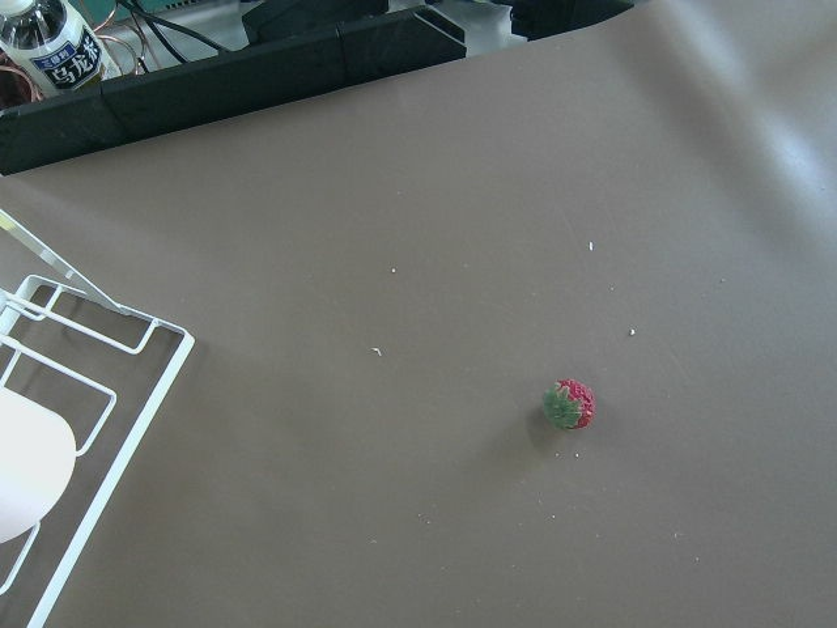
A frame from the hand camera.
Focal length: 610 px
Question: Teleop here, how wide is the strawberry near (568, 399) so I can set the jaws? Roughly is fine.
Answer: 3 centimetres

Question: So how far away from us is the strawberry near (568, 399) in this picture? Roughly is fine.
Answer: 38 centimetres

